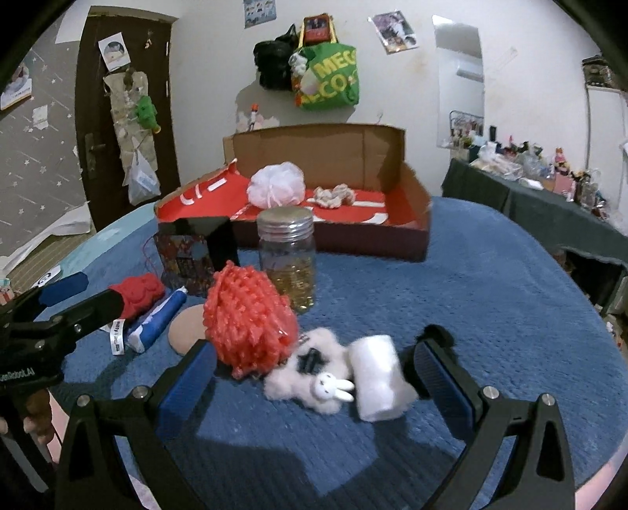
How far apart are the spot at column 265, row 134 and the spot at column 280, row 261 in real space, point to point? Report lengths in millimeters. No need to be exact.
Approximately 394 mm.
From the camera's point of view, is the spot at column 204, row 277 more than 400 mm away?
Nope.
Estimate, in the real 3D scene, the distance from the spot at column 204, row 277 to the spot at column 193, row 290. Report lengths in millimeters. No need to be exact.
Approximately 25 mm.
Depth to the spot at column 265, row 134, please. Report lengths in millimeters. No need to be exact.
Approximately 434 mm.
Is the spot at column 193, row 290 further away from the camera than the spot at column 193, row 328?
Yep.
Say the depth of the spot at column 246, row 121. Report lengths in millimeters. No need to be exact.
Approximately 1205 mm.
